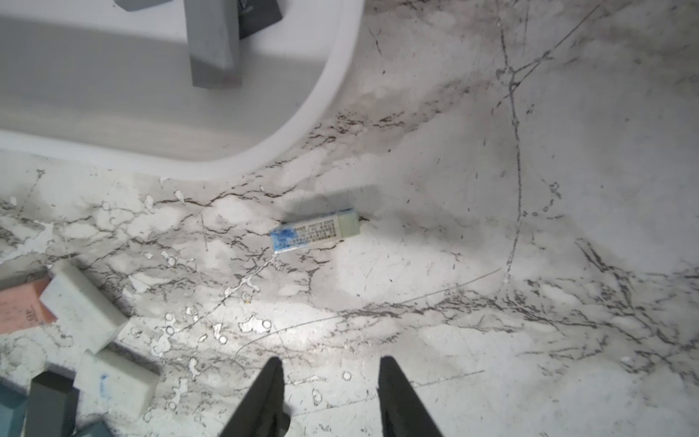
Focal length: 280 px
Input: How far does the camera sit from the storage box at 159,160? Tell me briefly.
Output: 82 millimeters, roughly.
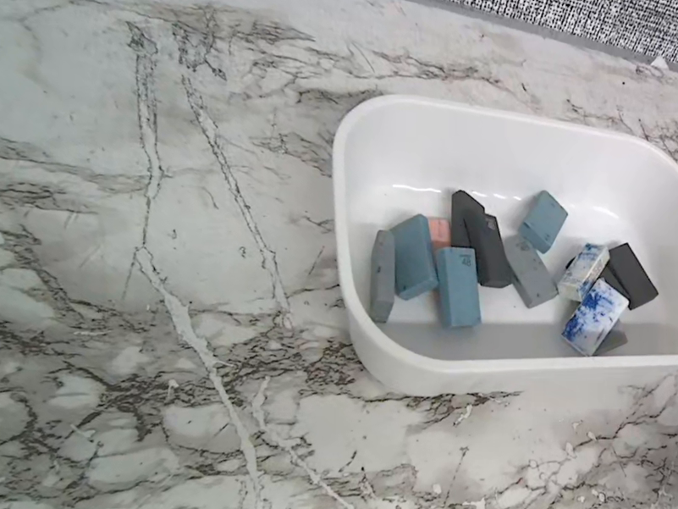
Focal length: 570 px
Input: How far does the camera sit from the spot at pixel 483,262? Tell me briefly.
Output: 343 millimeters, roughly.
